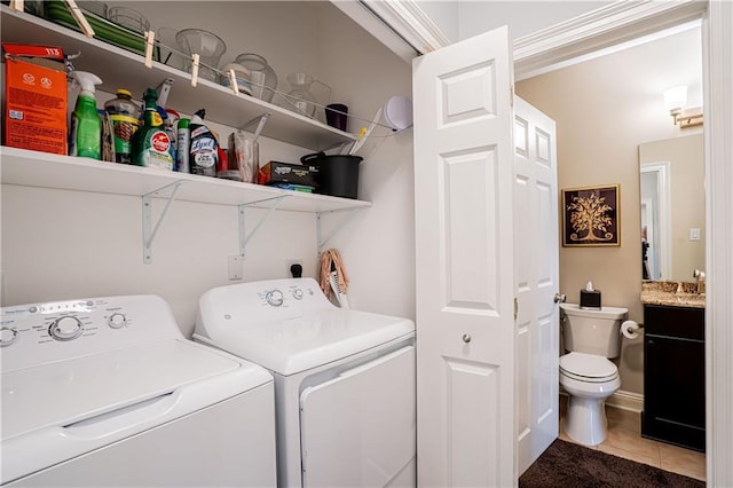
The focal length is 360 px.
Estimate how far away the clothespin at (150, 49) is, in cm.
107.3
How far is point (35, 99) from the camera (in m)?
0.956
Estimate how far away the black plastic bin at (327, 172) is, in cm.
181.2
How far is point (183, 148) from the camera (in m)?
1.319
